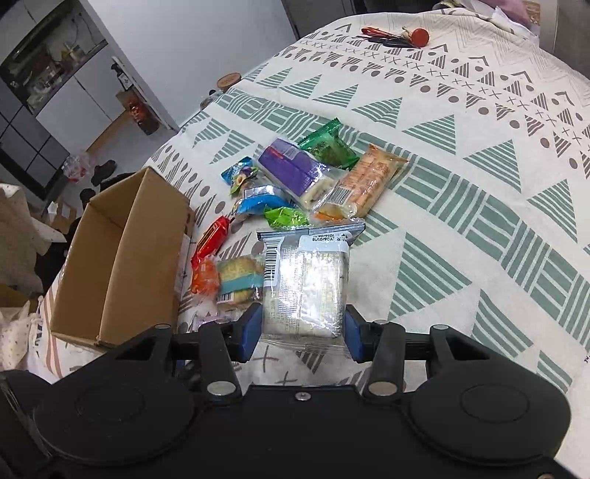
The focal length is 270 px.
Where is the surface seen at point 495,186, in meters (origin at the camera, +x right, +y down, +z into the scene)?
(0.190, -0.055, 0.218)

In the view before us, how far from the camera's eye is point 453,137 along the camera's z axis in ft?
0.86

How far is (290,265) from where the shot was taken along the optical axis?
144 millimetres

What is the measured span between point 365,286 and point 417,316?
5.0 cm

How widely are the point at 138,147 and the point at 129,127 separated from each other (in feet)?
1.62

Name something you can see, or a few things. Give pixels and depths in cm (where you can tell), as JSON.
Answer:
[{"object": "round wooden lid", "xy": [229, 81]}, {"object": "red tag", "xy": [420, 38], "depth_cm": 37.6}, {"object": "clear-wrapped white packet", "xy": [306, 287]}]

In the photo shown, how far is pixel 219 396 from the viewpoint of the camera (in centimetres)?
5.3

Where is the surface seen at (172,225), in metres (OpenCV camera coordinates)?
(-0.146, -0.019, 0.286)

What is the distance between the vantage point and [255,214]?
0.30m

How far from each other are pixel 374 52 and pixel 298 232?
44.5 cm

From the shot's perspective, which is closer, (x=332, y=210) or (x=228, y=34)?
(x=332, y=210)

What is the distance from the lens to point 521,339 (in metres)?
0.16

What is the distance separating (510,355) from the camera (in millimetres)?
156

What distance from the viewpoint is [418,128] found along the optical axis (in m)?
0.29

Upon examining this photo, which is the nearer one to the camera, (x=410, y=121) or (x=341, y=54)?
(x=410, y=121)

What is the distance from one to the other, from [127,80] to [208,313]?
1.61m

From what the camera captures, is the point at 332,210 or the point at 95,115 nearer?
the point at 332,210

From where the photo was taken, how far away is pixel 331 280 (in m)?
0.14
